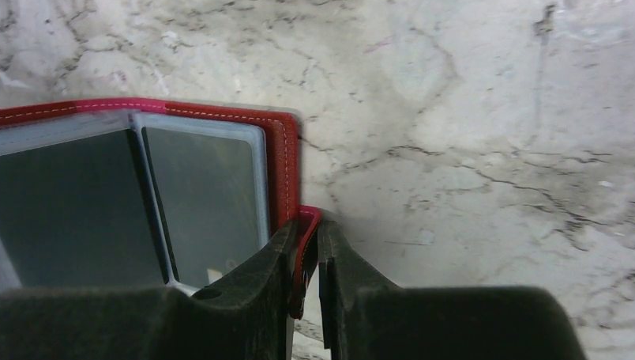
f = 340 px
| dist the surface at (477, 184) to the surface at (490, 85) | 36 mm |
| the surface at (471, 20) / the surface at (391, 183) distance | 62 mm |
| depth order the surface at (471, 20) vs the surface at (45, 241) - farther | The surface at (45, 241) |
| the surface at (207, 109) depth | 143 mm |
